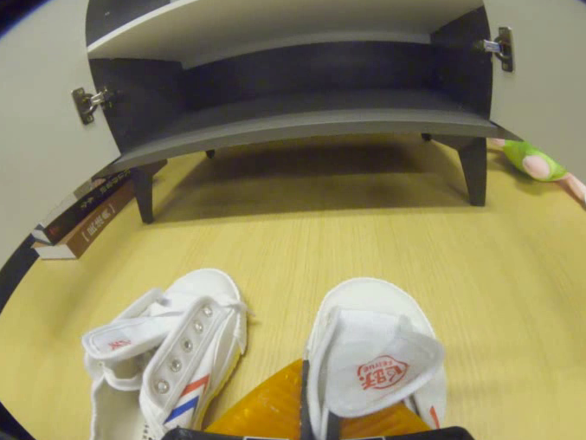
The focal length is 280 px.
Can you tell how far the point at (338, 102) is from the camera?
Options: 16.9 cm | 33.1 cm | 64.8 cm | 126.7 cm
33.1 cm
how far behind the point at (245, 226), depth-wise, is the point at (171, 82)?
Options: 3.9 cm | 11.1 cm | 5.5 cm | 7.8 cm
11.1 cm
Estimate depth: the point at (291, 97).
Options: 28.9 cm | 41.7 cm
41.7 cm
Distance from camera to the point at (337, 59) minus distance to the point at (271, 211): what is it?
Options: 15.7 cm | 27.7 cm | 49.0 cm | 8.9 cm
8.9 cm
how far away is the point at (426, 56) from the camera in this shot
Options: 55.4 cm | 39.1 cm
39.1 cm
